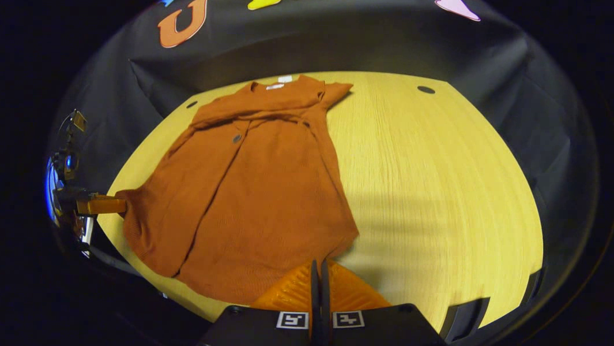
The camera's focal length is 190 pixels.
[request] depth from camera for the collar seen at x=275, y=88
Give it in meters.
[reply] 0.482m
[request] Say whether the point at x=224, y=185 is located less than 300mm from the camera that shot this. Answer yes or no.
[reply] Yes
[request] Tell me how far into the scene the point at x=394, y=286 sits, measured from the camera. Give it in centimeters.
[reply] 13.7cm
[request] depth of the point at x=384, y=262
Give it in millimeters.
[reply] 157mm
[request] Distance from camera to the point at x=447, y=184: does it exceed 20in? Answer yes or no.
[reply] No
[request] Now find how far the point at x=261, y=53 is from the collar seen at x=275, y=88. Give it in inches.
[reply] 8.3in
